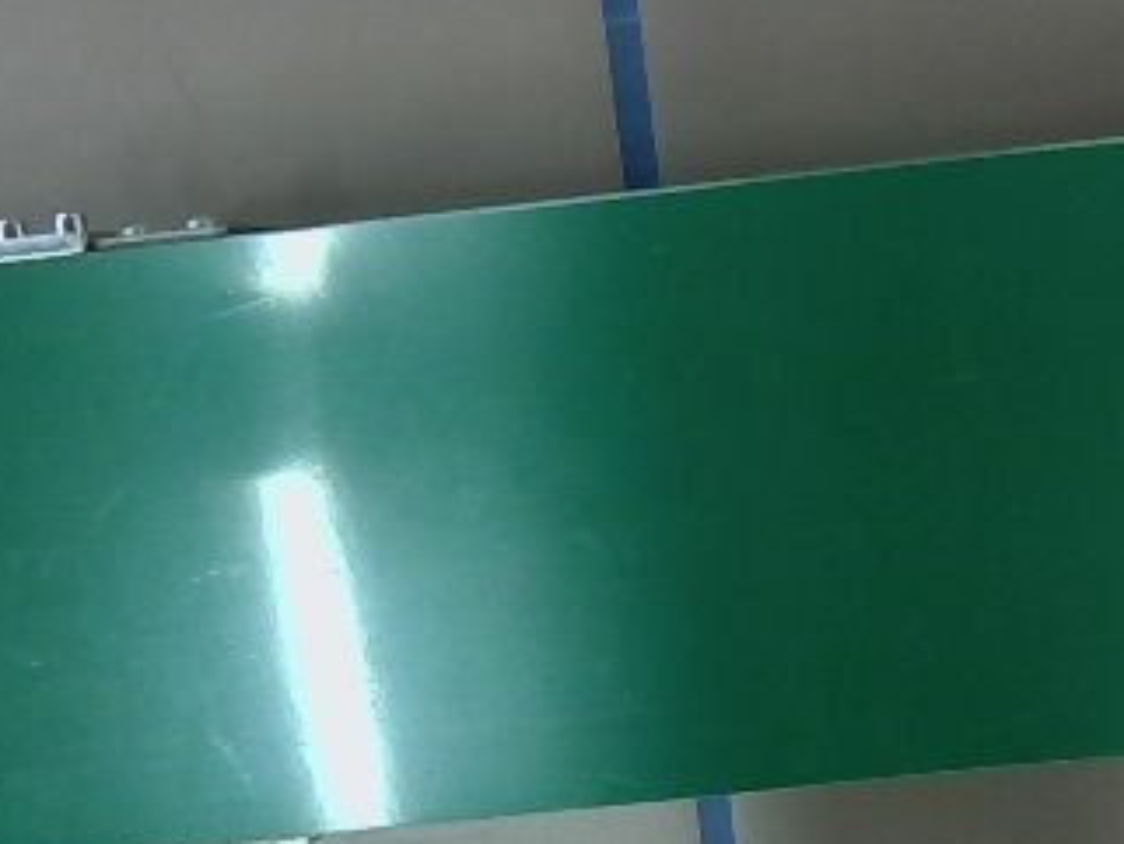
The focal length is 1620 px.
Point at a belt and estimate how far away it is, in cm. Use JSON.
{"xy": [789, 516], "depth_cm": 40.1}
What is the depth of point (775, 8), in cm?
44.6
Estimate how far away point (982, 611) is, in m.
0.404
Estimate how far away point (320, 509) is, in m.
0.402
